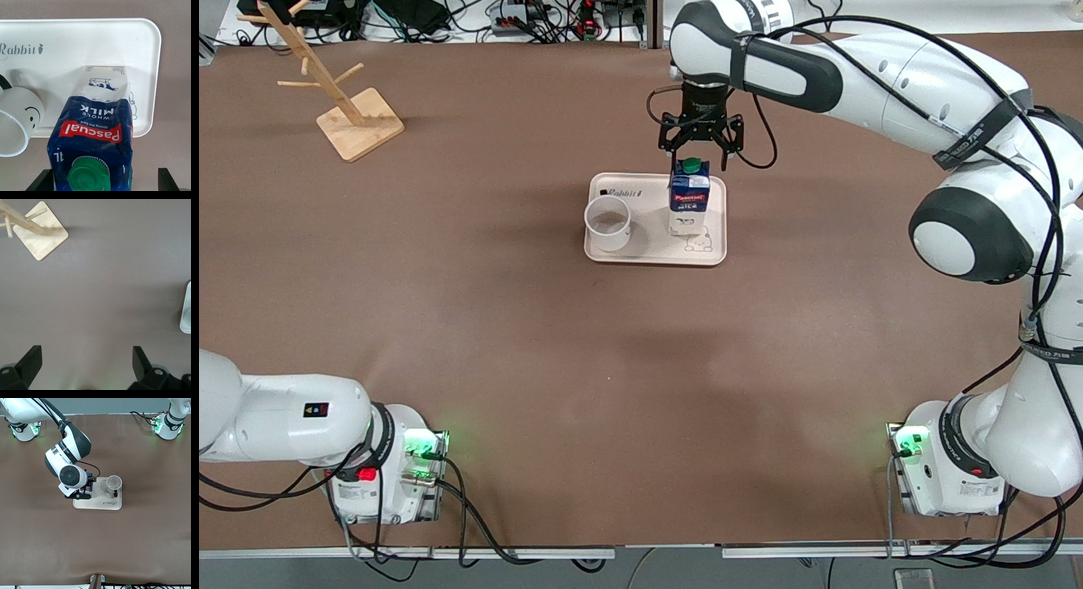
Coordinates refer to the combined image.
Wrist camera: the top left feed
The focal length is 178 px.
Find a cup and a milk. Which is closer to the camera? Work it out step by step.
Cup: at (4, 124), depth ≈ 31.6 cm
Milk: at (93, 152), depth ≈ 13.7 cm
Depths: 13.7 < 31.6
Answer: milk
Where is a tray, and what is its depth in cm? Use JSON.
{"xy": [74, 41], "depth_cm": 28.1}
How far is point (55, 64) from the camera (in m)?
0.300
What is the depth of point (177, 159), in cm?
41.1
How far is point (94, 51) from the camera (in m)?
0.288
